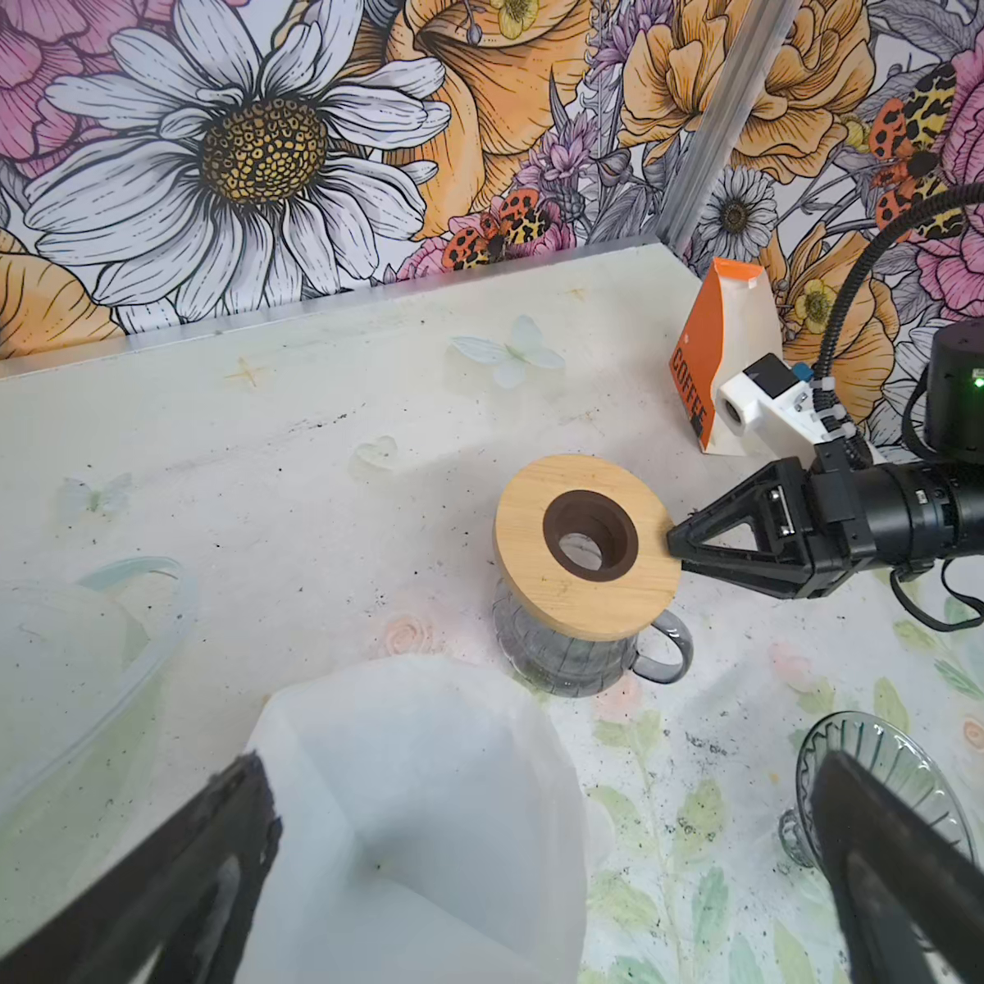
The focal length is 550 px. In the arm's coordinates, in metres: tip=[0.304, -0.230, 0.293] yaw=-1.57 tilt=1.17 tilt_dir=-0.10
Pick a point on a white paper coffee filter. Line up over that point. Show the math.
White paper coffee filter: at (426, 810)
Spot straight below the gripper: (452, 882)
Gap right in the picture ≈ -0.011 m
Gap up in the picture ≈ 0.022 m
Picture right, in the arm's axes = (cos(yaw), sin(yaw)) = (cos(-1.57), sin(-1.57)) = (0.001, -1.000)
Picture up, in the arm's axes = (-sin(yaw), cos(yaw)) = (1.000, 0.001)
Move = gap right × picture right + gap up × picture up = -0.011 × (0.001, -1.000) + 0.022 × (1.000, 0.001) = (0.022, 0.011) m
Goal = tip + move = (0.304, -0.230) + (0.022, 0.011) = (0.326, -0.219) m
Distance to move = √(0.022² + 0.011²) = 0.025 m
Lined up before moving (within 0.02 m)? 0.025 ≥ 0.02, so no
